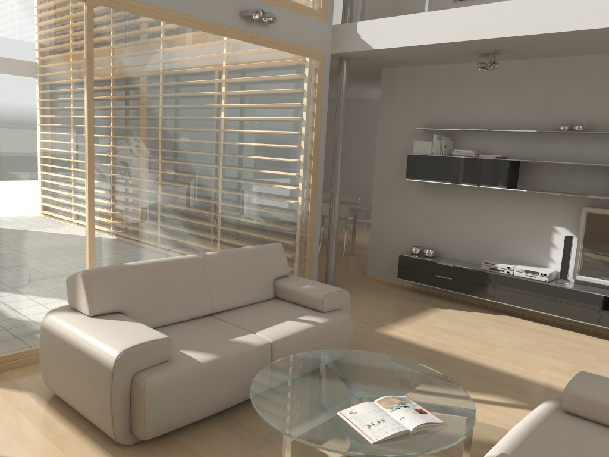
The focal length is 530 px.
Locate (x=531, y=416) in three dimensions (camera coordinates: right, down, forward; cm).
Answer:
(112, 93, 260)

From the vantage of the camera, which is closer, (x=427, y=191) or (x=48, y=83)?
(x=48, y=83)

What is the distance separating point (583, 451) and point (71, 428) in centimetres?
266

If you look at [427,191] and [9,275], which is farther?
[427,191]

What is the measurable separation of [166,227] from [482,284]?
3381 mm

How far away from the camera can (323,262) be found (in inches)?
308

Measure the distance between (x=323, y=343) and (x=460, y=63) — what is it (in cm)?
382

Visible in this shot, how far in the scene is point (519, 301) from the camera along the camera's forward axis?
17.9ft

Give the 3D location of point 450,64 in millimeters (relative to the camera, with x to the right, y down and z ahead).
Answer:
(1678, -1883, 6062)

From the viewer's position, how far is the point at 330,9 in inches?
225

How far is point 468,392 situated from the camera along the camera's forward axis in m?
3.77

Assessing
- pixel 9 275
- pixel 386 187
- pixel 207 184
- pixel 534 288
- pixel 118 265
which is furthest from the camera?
pixel 386 187

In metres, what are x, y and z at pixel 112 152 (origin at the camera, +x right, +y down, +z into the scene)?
(-1.48, -0.59, 4.07)

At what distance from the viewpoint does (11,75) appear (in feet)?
11.5

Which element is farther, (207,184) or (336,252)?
(336,252)

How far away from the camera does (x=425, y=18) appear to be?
16.5 ft

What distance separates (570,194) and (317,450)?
142 inches

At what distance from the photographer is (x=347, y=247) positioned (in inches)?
358

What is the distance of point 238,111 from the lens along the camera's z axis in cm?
496

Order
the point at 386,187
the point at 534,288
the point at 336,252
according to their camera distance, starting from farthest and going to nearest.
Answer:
1. the point at 386,187
2. the point at 336,252
3. the point at 534,288

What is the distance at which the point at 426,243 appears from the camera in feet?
21.2

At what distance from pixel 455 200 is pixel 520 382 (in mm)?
2633

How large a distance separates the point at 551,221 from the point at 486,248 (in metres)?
0.76
